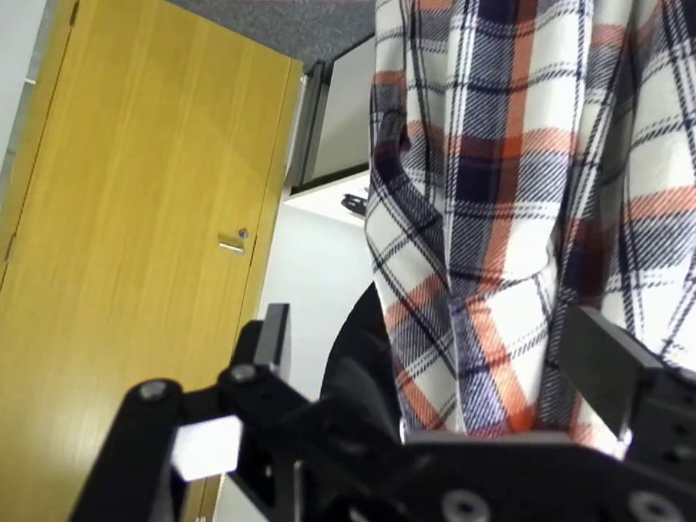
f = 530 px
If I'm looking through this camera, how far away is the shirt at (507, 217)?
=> 28.0 centimeters
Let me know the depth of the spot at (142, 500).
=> 8.0 centimeters
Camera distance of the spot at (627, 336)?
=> 14.3 centimeters
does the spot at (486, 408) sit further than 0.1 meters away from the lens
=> Yes
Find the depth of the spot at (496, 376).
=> 27.6 centimeters
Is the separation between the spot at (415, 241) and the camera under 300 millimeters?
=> No
